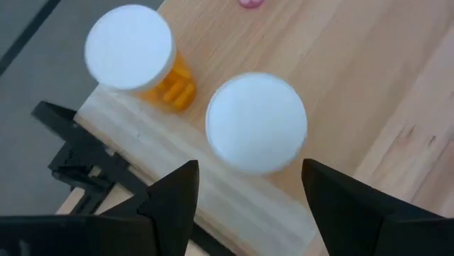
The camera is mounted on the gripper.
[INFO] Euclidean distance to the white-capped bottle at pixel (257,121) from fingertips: 2.4 centimeters
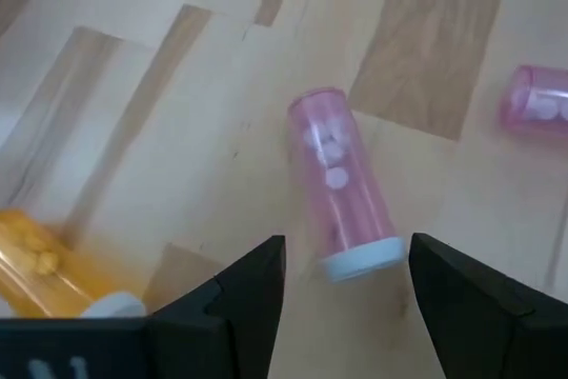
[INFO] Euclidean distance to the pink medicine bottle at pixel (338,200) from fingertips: 2.2 centimeters
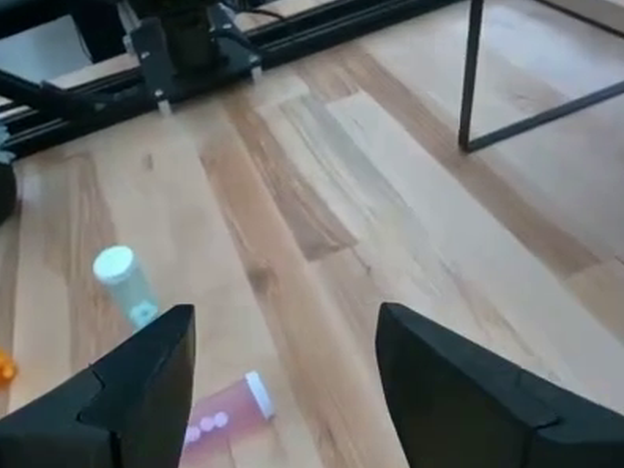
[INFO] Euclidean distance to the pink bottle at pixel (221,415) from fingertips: 20.1 centimeters
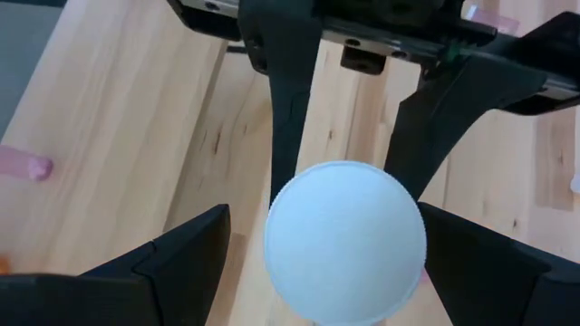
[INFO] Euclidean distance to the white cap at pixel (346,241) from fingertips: 3.1 centimeters
